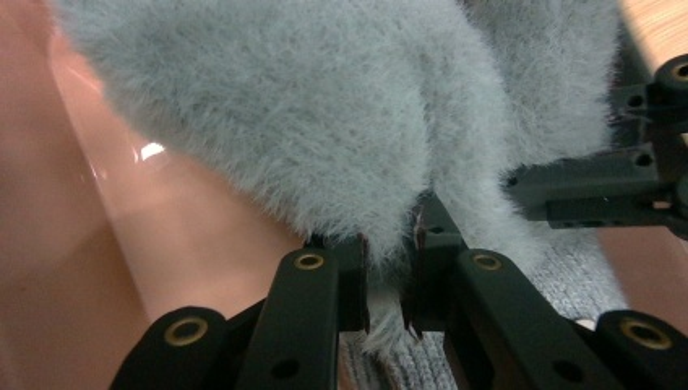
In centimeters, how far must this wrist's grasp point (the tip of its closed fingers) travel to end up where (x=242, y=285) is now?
7.4

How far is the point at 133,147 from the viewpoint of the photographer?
153 mm

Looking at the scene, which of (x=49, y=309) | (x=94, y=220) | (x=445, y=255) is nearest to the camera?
(x=445, y=255)

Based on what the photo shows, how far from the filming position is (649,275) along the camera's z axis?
201 mm

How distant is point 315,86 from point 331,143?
0.015 m

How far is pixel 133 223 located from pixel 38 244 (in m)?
0.038

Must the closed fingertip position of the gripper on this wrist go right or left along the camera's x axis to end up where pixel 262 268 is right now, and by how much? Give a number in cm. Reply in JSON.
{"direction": "left", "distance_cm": 4.6}

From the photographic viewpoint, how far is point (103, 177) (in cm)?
14.9

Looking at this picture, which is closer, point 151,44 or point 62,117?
point 151,44

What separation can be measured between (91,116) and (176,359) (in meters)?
0.145

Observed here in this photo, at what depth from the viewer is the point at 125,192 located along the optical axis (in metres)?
0.150

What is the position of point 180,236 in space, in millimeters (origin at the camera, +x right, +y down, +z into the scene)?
(-71, 18, 152)

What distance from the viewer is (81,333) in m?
0.112

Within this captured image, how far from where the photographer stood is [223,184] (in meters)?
0.158

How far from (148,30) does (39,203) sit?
8.0cm

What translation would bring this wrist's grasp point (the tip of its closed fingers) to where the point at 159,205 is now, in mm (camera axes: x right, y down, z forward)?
(-89, -3, 38)

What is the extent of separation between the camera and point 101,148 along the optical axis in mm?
151

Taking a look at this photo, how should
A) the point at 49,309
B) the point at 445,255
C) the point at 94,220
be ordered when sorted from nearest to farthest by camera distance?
1. the point at 445,255
2. the point at 49,309
3. the point at 94,220

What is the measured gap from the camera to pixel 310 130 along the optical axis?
0.282ft

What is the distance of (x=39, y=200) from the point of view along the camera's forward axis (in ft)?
0.397

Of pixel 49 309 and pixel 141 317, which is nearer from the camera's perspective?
pixel 49 309

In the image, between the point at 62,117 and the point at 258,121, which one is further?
the point at 62,117

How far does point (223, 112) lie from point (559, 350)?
0.264 ft

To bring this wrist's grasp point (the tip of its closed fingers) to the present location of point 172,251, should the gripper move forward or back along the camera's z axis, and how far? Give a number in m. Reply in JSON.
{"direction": "forward", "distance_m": 0.037}

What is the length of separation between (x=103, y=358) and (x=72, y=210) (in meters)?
0.056

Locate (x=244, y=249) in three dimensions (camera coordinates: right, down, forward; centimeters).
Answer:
(-4.4, 2.4, 15.6)

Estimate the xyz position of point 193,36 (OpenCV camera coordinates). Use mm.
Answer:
(-36, -38, 84)
